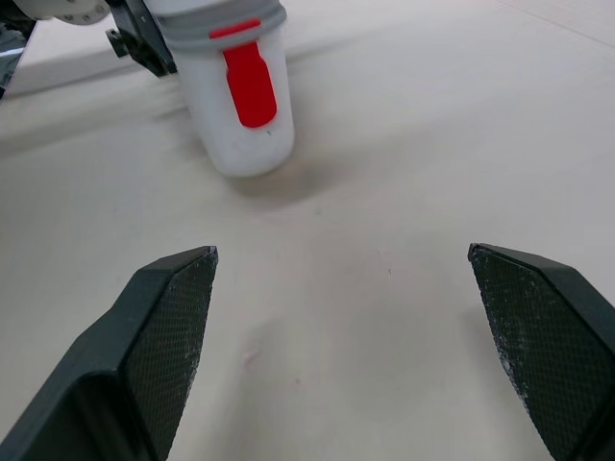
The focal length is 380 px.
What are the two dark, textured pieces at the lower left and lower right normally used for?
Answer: Gripping objects
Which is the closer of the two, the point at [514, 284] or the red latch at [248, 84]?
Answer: the point at [514, 284]
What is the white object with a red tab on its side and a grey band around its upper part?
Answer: It is a white container with a grey rim or lid.
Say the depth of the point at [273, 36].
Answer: 14.7 cm
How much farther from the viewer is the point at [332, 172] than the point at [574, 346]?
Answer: 11.1 cm
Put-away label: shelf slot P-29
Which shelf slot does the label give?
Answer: P-29
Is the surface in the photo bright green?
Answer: No
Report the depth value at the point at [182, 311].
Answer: 7.6 cm
